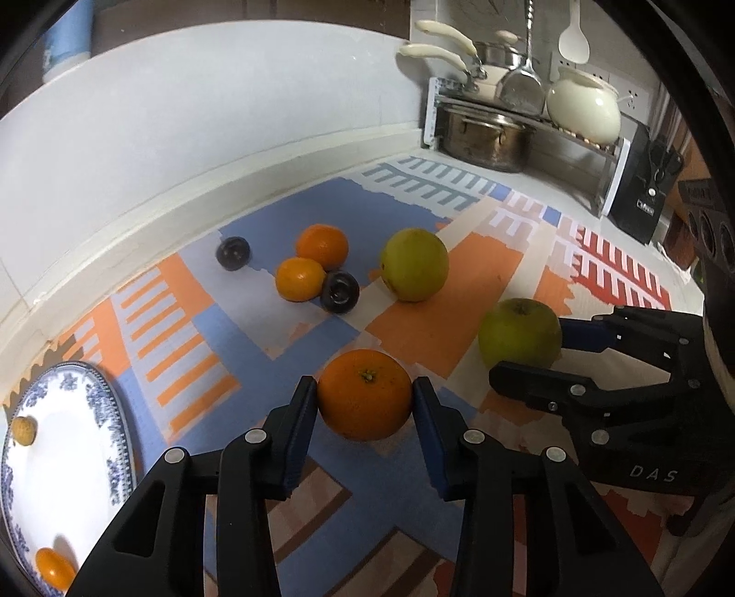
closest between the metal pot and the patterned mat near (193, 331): patterned mat
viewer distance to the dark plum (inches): 7.1
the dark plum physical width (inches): 1.0
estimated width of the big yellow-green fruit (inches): 1.8
